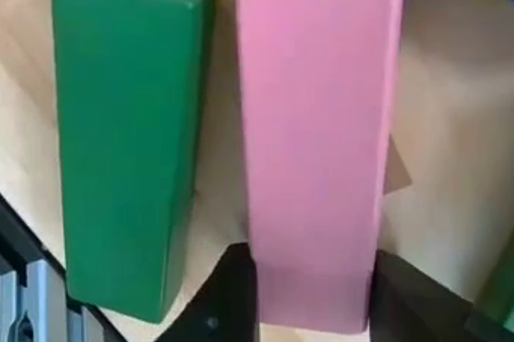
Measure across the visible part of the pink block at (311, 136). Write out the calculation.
Actual size ~ 2.5 cm
Opposite edges: (242, 133), (388, 141)
Size in pixels = sqrt((388 - 242)**2 + (141 - 133)**2) = 146 px
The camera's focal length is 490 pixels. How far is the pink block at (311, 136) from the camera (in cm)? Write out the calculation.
Distance = focal length * actual size / size in pixels = 490 * 2.5 / 146 = 8.4 cm
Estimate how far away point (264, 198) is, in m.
0.090
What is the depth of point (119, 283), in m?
0.109
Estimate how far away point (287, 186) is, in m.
0.088
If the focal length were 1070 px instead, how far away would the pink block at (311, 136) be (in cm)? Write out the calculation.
Distance = focal length * actual size / size in pixels = 1070 * 2.5 / 146 = 18.3 cm
